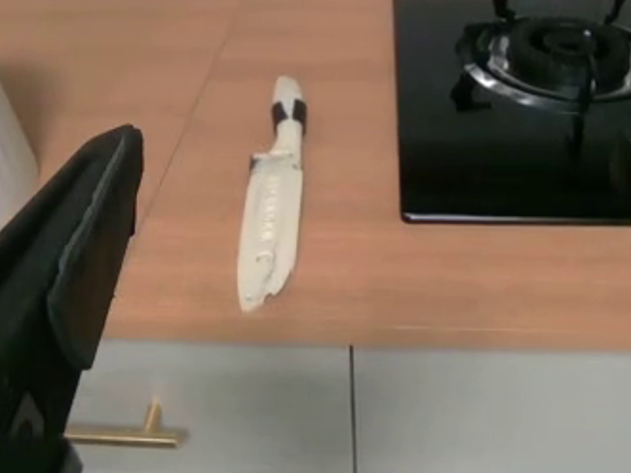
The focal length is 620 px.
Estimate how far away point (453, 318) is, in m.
0.367
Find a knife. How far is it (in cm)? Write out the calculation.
Location: (268, 194)
Edge pixels: (245, 192), (300, 198)
Apparent size = sqrt((300 - 245)**2 + (198 - 192)**2) = 55 px
True size ~ 3.8 cm
Depth = focal length * true size / apparent size = 620 * 3.8 / 55 = 42.8 cm
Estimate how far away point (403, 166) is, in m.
0.470
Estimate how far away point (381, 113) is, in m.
0.531
